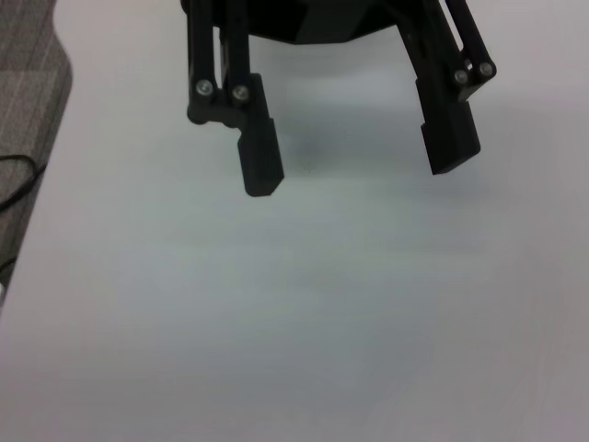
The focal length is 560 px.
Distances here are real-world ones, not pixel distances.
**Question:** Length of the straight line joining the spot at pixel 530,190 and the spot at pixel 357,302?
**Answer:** 9.5 centimetres.

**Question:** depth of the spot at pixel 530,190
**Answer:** 24.9 centimetres.

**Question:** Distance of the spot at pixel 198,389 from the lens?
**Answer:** 20.8 centimetres.

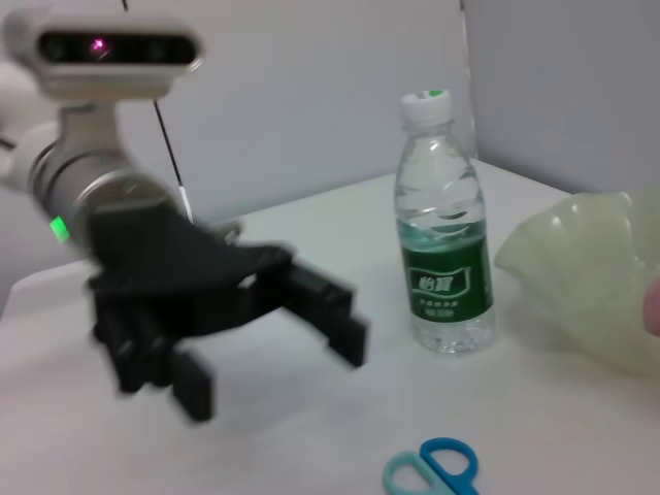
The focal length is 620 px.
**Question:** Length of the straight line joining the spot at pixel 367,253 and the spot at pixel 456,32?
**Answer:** 35.6 centimetres.

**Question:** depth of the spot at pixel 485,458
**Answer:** 34.4 centimetres.

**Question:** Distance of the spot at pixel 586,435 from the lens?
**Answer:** 34.7 centimetres.

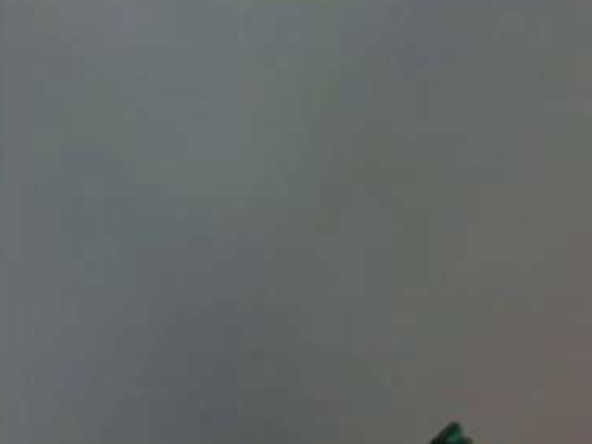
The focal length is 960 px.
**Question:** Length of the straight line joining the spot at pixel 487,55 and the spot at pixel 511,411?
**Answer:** 15.9 centimetres.

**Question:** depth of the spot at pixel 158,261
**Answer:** 52.1 centimetres.

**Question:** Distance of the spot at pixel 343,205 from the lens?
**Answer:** 46.8 centimetres.

